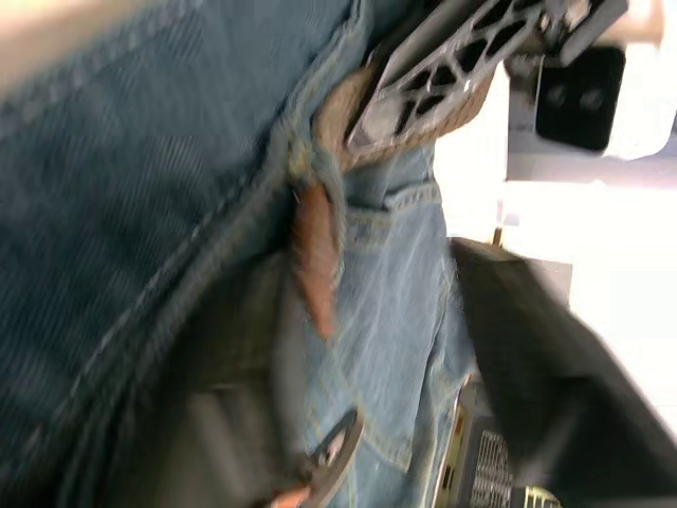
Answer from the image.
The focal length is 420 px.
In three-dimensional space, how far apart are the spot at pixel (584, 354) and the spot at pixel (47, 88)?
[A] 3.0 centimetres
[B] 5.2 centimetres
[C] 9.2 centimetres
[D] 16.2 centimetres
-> [C]
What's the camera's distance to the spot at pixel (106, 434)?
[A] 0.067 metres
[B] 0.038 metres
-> [A]
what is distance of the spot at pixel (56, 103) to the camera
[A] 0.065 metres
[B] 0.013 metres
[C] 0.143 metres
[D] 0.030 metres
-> [A]
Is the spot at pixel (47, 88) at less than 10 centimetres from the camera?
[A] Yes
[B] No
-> [A]
